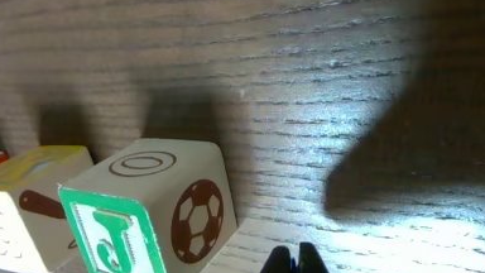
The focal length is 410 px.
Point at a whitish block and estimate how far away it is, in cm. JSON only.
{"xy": [148, 206], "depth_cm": 8.9}
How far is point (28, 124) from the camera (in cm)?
14.6
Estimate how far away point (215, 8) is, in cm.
9.5
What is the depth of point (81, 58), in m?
0.121
